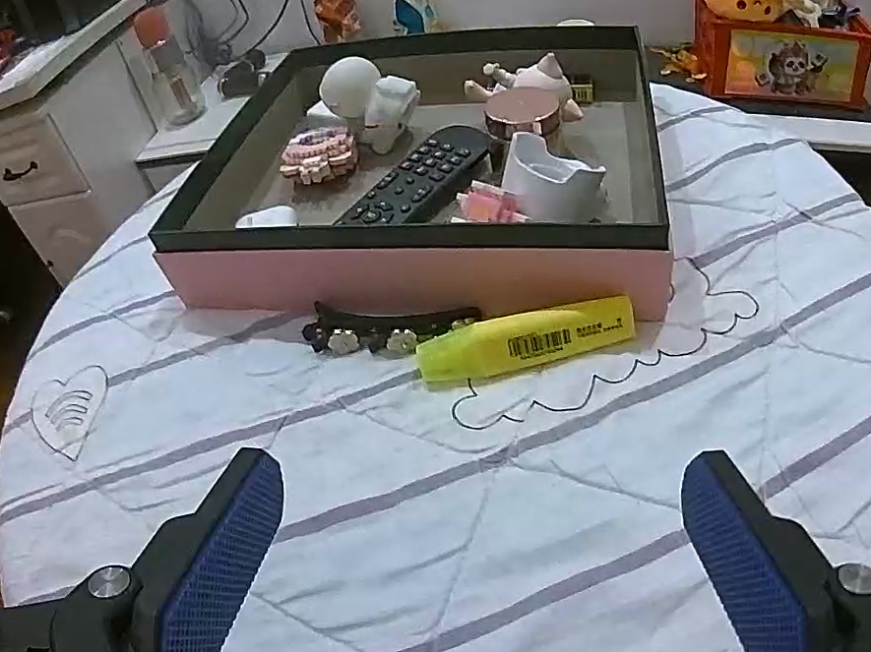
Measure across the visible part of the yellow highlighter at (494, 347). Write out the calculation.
Real span ≈ 10.5 cm
Edges: (417, 364), (634, 318)
Apparent span = sqrt((634 - 417)^2 + (364 - 318)^2) = 222 px
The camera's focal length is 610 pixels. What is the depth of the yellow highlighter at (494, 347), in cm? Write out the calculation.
Distance from the camera = focal length * real span / apparent span = 610 * 10.5 / 222 = 28.9 cm
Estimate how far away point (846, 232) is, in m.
0.314
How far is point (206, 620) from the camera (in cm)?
7.6
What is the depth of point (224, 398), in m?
0.295
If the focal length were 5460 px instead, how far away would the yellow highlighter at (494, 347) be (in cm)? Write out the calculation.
Distance from the camera = focal length * real span / apparent span = 5460 * 10.5 / 222 = 258.2 cm
